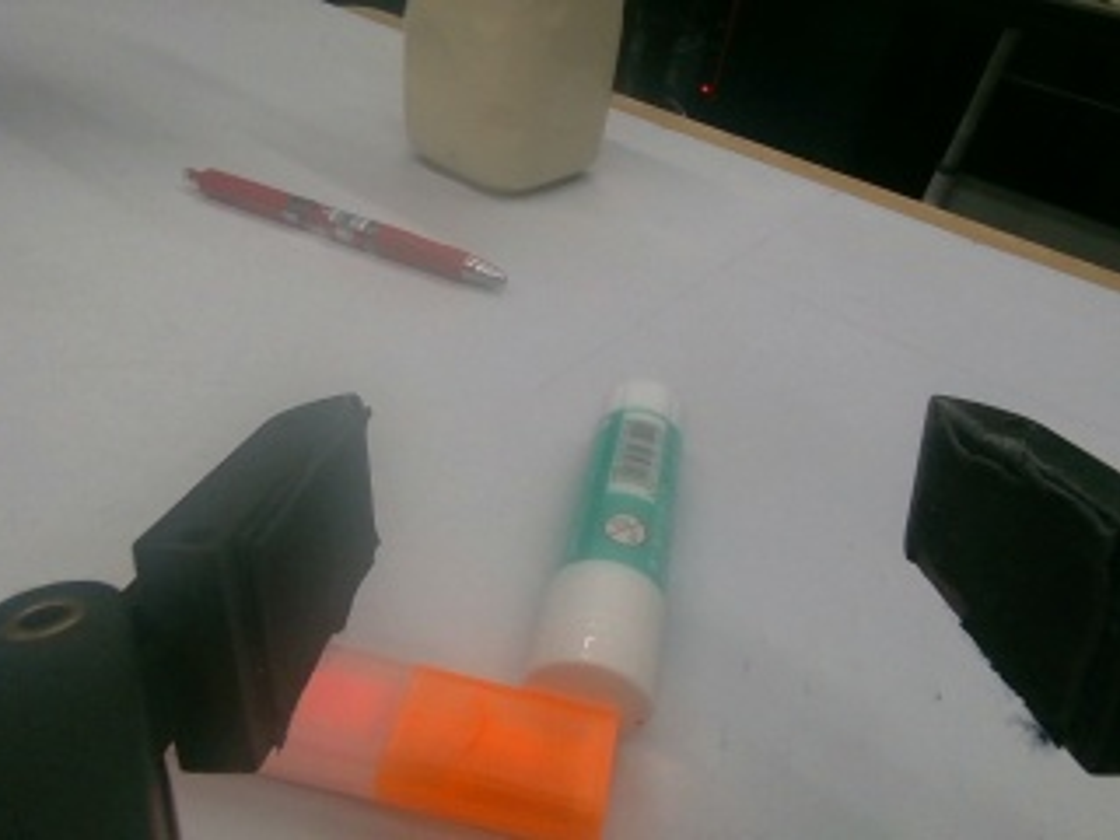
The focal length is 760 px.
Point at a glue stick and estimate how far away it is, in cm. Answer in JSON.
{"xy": [593, 656], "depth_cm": 14.0}
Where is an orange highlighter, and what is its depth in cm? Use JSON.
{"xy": [470, 750], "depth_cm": 13.1}
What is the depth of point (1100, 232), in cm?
142.9
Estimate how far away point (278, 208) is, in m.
0.307
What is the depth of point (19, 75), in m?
0.392
